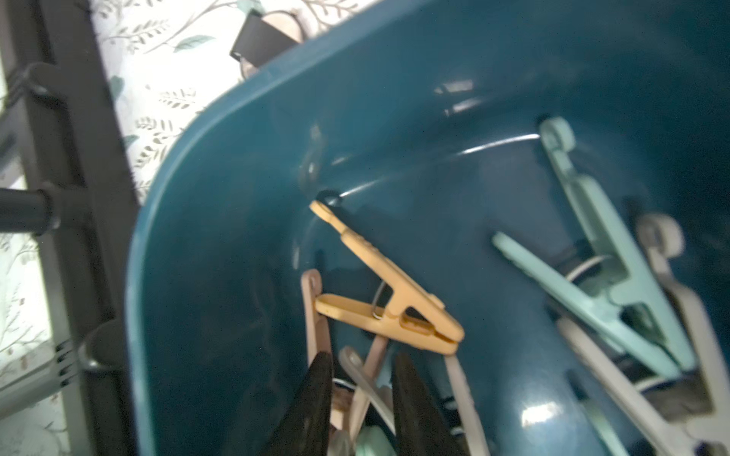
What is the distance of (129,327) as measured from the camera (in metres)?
0.07

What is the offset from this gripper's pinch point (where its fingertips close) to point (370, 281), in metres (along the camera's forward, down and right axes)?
(0.016, -0.027, 0.003)

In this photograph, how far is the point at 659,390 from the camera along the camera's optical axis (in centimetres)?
7.7

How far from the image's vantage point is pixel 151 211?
68mm

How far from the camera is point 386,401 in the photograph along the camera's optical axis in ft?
0.32

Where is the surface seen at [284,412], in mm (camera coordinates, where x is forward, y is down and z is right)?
(103, 72, -31)

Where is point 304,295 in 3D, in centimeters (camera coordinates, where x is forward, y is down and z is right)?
(11.2, 3.0, -2.5)

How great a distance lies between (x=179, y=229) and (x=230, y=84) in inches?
4.28

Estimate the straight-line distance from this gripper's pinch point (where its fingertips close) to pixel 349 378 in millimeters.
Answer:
20

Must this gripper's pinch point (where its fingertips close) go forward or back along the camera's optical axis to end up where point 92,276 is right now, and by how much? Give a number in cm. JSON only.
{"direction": "forward", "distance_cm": 4.5}

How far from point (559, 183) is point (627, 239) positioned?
0.02 m

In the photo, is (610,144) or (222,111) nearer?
(222,111)

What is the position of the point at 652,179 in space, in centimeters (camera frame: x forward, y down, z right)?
(7.8, -1.2, 8.9)

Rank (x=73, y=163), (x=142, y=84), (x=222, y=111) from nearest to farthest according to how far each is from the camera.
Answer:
(x=222, y=111)
(x=73, y=163)
(x=142, y=84)

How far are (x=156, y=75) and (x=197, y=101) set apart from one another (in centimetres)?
4.4

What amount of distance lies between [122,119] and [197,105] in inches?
2.82

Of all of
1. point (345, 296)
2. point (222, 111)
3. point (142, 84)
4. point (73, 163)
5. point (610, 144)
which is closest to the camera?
point (222, 111)

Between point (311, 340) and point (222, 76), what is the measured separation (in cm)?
14.8

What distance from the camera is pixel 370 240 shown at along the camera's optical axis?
4.35 inches

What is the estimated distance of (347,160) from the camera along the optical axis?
3.83 inches

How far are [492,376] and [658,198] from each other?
0.248 ft

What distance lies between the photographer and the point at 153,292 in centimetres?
7.1

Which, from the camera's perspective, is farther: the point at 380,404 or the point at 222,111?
the point at 380,404

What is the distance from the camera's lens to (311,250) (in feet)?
0.39

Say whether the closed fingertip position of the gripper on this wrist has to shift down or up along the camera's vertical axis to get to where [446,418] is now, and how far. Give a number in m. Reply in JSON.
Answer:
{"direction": "down", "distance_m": 0.021}

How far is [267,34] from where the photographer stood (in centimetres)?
12.7
